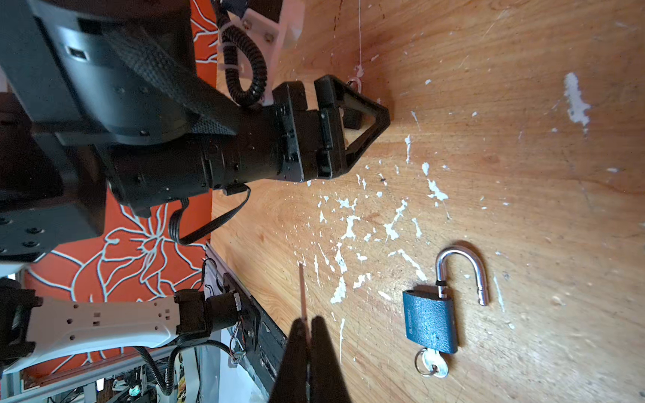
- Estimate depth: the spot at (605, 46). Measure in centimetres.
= 13.4
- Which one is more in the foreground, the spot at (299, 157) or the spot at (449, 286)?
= spot at (299, 157)
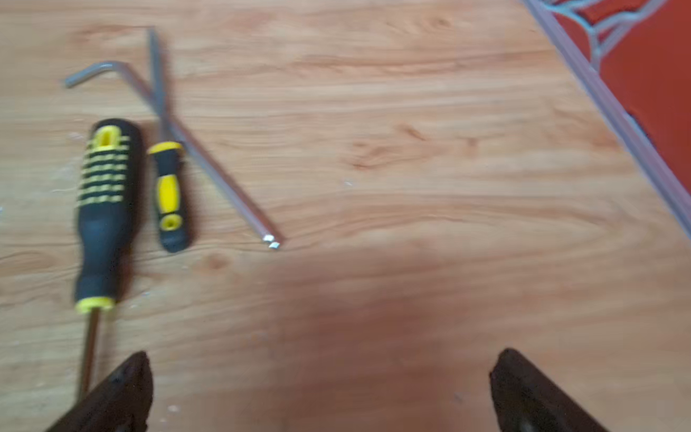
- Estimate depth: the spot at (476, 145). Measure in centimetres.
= 23.3
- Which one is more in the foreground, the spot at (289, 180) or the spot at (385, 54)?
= spot at (289, 180)
